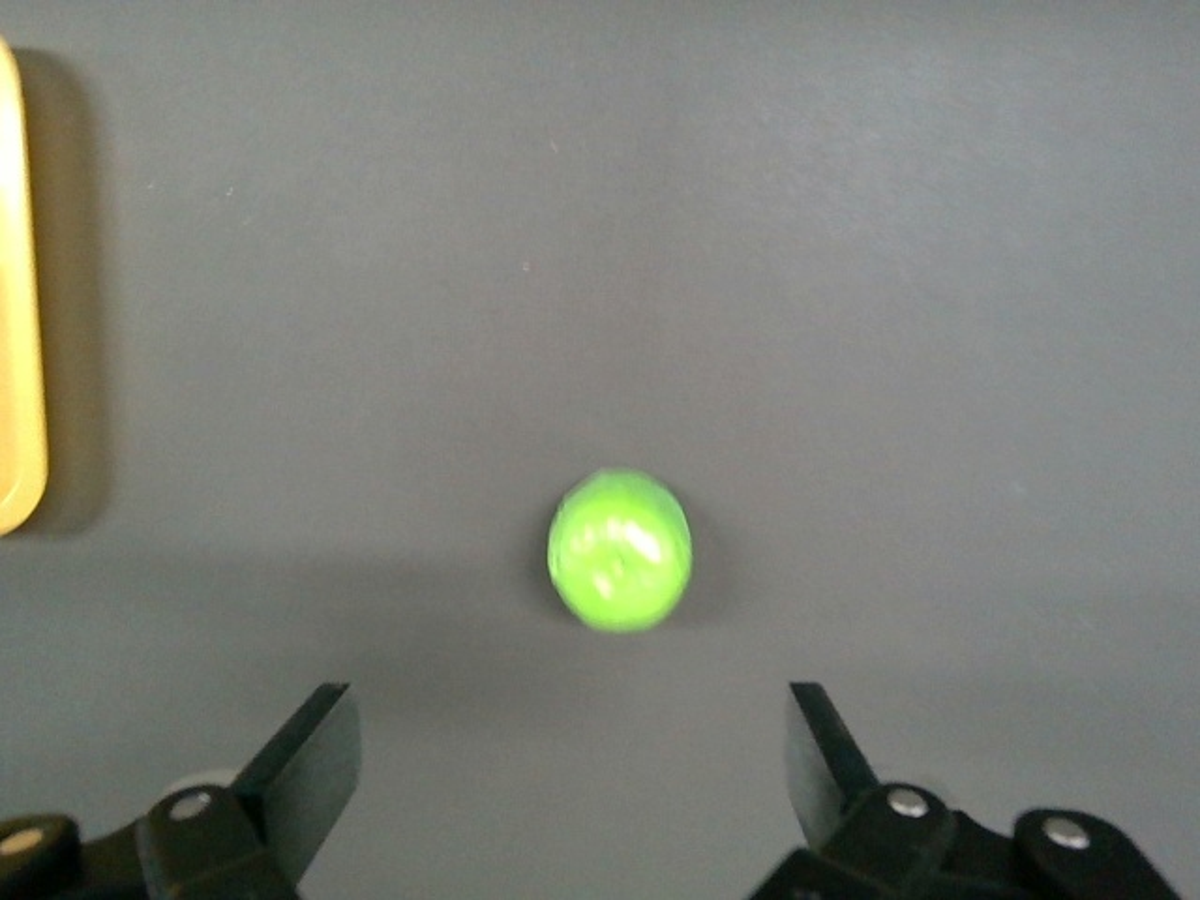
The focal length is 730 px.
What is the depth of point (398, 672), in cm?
41.3
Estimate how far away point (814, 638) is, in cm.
40.4
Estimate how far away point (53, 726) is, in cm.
42.3
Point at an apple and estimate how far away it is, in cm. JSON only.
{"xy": [623, 550], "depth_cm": 33.4}
